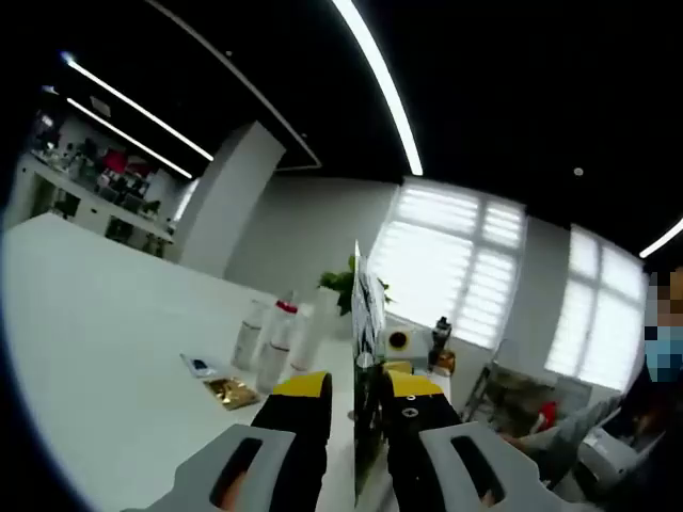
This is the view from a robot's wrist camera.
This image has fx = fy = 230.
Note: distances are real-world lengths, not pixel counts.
- What distance separates the spot at (x=290, y=242) from the spot at (x=533, y=362)? Use a full sentence.
- The distance separating the spot at (x=290, y=242) and the spot at (x=533, y=362) is roughly 3.26 m.
- Would you say the spot at (x=533, y=362) is behind the spot at (x=290, y=242), depth-wise, from the camera's view?
- no
- Checking: how far is the spot at (x=510, y=337) from the spot at (x=524, y=201)? Use a full sentence.
- The estimated distance from the spot at (x=524, y=201) to the spot at (x=510, y=337) is 1.65 m.
- What's the z-distance of the spot at (x=524, y=201) from the camera? Use a full sentence.
- The distance between the lens and the spot at (x=524, y=201) is 2.12 m.
- What's the depth of the spot at (x=510, y=337) in this frame? Use a full sentence.
- Along the camera's viewing axis, the spot at (x=510, y=337) is 1.80 m out.
- How much is the distance from the spot at (x=417, y=164) to the spot at (x=455, y=232)? Use a full sentence.
- Going straight from the spot at (x=417, y=164) to the spot at (x=455, y=232) covers 0.85 m.
- Please verify whether the lens is less than 4.4 m from the spot at (x=495, y=261).
- yes
